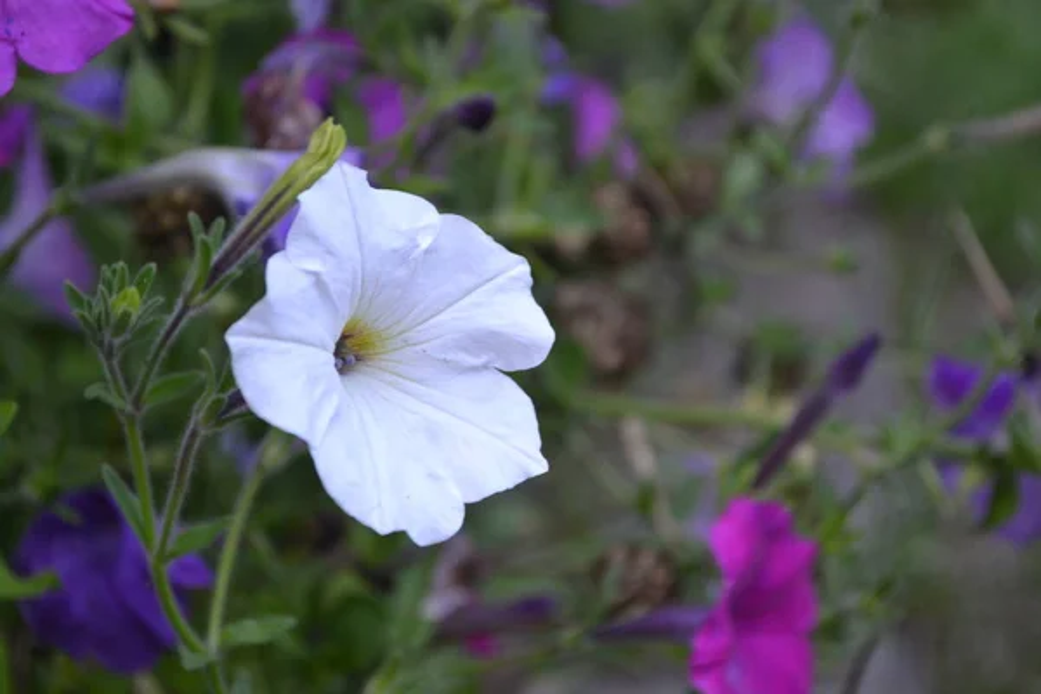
Question: Now determine: the white petunia flower at pixel [394, 354] or pixel [125, 563], which is farther from the camera?
Answer: pixel [125, 563]

Question: Now determine: the purple flower at pixel [212, 176] or pixel [571, 391], which is farther from the camera?
Answer: pixel [571, 391]

Question: Now determine: pixel [469, 276] or pixel [632, 335], which is farther from the camera?
Answer: pixel [632, 335]

